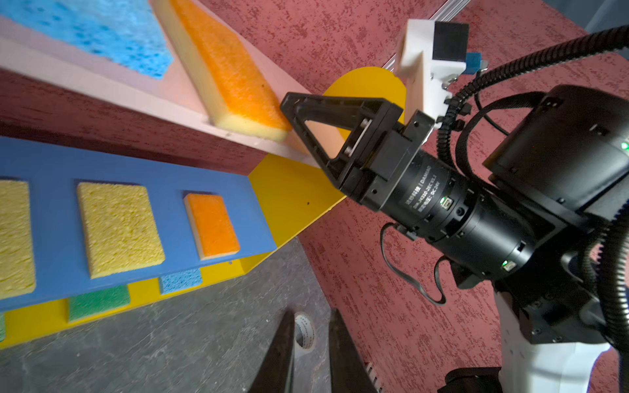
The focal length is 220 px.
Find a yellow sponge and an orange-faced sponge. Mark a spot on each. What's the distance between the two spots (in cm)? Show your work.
Yellow sponge: at (123, 244), depth ≈ 28.8 cm
Orange-faced sponge: at (213, 230), depth ≈ 39.4 cm
Offset in the image plane ≈ 7.0 cm
Depth offset = 39.4 - 28.8 = 10.6 cm
Distance = √(offset in the image plane² + depth offset²) = √(7.0² + 10.6²) = 12.7 cm
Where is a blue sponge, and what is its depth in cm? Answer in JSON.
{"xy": [178, 281], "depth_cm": 43.7}
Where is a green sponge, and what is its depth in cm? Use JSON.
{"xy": [88, 305], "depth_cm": 32.7}
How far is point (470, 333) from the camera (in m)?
0.61
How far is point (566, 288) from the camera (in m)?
0.14
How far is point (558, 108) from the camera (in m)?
0.13
